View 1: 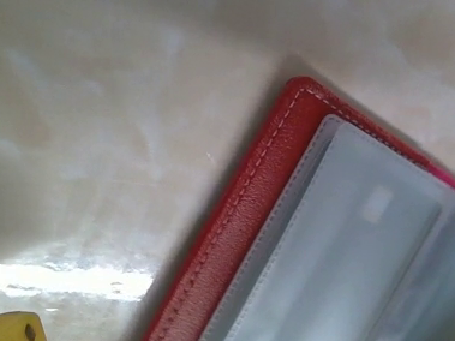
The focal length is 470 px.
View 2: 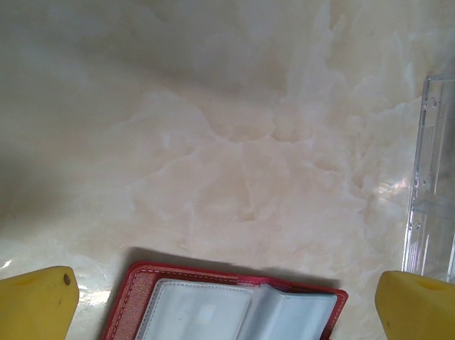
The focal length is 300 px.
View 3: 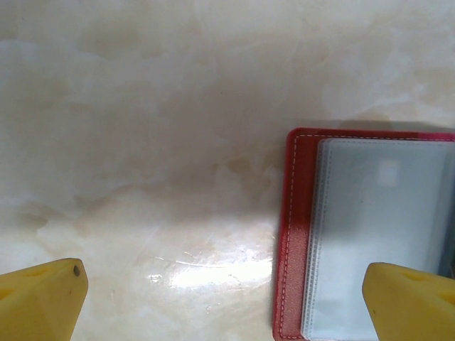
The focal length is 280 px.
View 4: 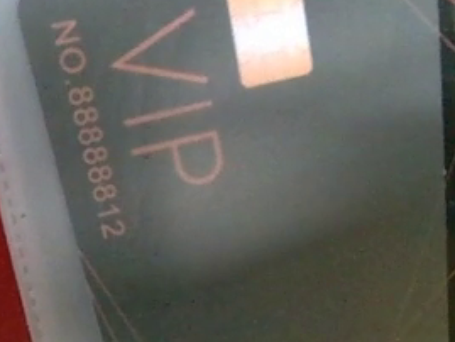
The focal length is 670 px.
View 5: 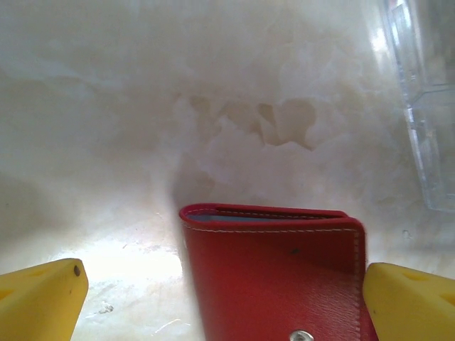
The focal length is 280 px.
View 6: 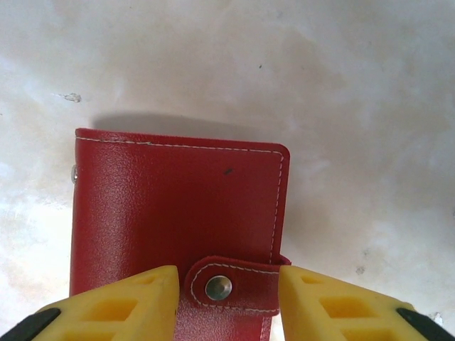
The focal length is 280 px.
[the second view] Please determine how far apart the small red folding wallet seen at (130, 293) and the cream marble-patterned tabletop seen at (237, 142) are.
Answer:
Around 8.4 cm.
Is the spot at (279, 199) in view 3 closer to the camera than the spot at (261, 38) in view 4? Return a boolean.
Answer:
False
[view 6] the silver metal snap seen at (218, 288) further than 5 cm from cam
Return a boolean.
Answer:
True
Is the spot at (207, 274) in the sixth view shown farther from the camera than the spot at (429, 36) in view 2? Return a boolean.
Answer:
False
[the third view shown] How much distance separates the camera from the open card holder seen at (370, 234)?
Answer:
Around 12.3 cm.
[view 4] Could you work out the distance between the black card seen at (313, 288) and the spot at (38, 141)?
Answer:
Around 4.0 cm.
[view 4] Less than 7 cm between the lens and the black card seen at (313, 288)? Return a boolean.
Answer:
False
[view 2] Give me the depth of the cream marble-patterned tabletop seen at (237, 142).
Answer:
Around 14.4 cm.
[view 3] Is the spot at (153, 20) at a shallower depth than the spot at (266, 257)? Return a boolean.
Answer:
True
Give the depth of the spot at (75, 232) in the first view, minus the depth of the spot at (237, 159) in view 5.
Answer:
-2.1 cm.
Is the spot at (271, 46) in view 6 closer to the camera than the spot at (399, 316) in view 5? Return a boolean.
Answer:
False
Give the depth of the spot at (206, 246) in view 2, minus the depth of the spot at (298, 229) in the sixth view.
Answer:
2.6 cm.
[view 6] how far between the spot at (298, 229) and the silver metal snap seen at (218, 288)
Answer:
Around 4.5 cm.
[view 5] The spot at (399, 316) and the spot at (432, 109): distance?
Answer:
Around 19.6 cm.
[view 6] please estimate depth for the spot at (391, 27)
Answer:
Around 11.5 cm.
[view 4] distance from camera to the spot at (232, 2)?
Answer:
Around 7.7 cm.
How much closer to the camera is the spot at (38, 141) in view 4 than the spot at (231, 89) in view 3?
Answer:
4.1 cm.
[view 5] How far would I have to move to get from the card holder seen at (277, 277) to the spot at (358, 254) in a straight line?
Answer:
Around 2.8 cm.
